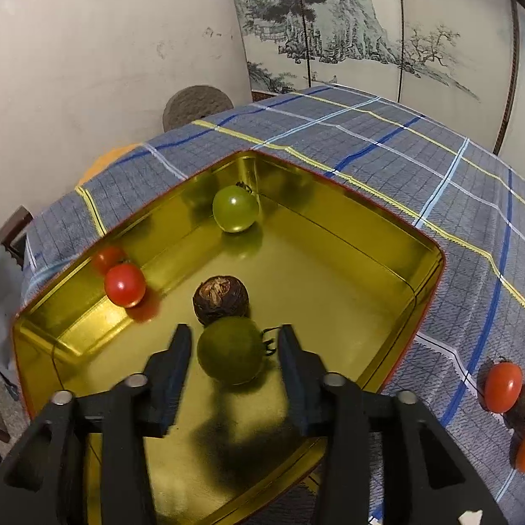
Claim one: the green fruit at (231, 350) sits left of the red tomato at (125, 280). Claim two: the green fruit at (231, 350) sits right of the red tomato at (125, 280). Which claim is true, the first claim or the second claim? the second claim
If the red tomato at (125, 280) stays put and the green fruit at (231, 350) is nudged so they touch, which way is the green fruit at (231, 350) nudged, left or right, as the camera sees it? left
